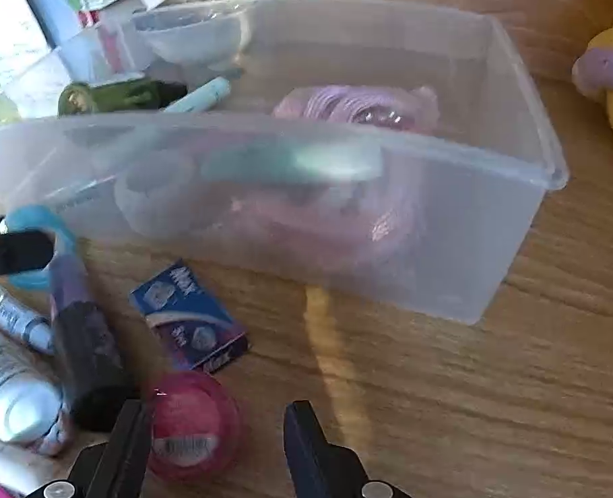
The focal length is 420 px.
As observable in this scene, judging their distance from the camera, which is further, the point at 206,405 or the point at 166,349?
the point at 166,349

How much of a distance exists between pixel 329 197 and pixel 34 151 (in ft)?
0.401

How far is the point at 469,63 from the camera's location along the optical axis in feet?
0.699

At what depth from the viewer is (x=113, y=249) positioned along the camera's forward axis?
18.7cm

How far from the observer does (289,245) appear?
0.499 feet

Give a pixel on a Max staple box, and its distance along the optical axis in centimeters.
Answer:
(192, 319), 14.8 centimeters

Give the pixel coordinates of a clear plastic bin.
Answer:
(519, 147)

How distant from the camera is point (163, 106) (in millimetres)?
255

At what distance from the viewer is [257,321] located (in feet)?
0.509

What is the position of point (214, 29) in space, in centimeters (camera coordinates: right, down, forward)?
(-5.3, -14.9, 24.8)

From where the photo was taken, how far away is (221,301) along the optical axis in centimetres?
16.2

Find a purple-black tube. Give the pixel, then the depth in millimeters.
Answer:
(87, 336), 123 millimeters

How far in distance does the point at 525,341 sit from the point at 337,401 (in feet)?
0.256

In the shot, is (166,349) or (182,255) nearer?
(166,349)

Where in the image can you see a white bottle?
(7, 383)

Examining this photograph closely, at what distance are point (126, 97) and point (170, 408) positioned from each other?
189mm

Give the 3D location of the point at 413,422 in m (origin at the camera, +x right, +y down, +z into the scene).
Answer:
(0.037, 0.055, 0.125)

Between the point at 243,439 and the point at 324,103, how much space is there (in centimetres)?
16.6

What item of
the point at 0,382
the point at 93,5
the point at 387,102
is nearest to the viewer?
the point at 0,382

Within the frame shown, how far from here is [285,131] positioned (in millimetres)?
110

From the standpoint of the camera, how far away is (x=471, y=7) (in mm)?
292

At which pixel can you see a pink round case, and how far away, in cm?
[192, 427], 11.0 cm
